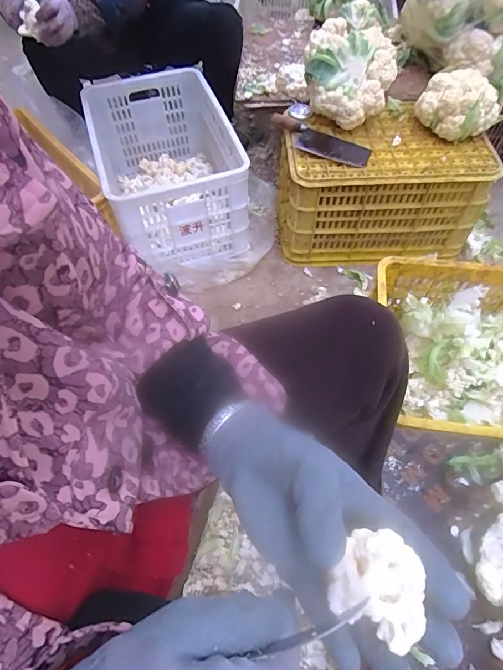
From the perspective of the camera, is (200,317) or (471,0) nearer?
(200,317)

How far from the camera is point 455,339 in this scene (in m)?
0.811

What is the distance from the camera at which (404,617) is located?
0.224 meters

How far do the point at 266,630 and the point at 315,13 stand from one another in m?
1.627

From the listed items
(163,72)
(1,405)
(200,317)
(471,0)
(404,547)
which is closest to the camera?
(1,405)

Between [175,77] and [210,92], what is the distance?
174 mm

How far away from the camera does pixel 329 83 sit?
0.969 m

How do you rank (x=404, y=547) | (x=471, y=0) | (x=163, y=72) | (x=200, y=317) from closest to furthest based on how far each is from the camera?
(x=404, y=547), (x=200, y=317), (x=471, y=0), (x=163, y=72)

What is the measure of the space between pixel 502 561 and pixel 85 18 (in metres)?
1.402

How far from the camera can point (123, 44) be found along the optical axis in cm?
138.5

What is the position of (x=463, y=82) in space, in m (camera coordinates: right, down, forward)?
(0.507, -0.603, 0.955)

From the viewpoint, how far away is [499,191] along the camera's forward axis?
1.423 metres

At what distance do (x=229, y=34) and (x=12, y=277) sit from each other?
138.1 centimetres

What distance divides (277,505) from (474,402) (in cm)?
73.0

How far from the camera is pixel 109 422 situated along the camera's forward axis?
27.0 centimetres

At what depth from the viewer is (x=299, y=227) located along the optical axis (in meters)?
1.061

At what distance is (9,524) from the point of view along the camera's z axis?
0.648 ft

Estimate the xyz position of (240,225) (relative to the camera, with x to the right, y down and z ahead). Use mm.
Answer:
(-31, -312, 1137)

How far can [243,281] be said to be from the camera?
1.161 m

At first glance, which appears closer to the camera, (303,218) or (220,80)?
(303,218)

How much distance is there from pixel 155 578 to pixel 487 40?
1.352 m

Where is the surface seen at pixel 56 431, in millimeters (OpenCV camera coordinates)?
(-115, 57, 236)

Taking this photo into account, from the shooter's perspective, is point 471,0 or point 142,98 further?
point 142,98
